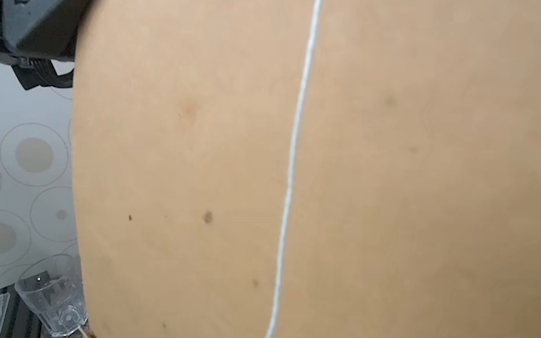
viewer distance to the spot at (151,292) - 0.157 meters.
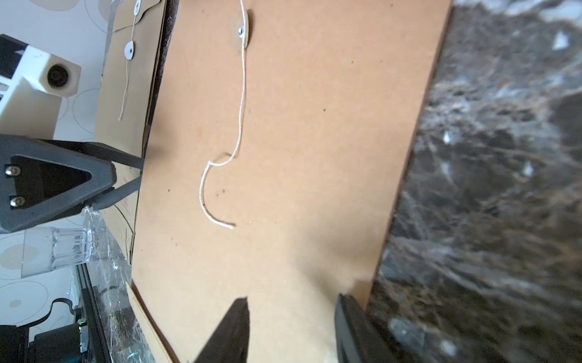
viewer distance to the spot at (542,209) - 0.063 meters.
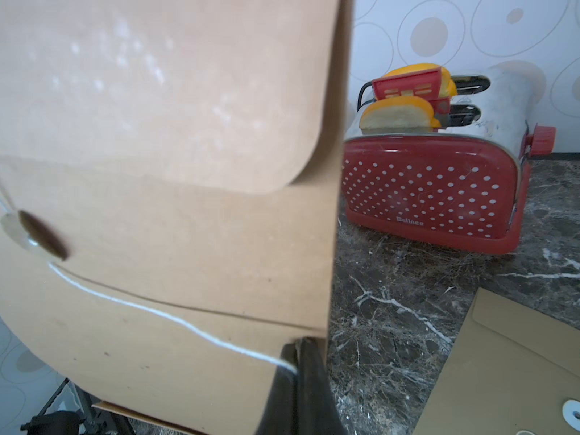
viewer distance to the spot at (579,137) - 0.389 meters.
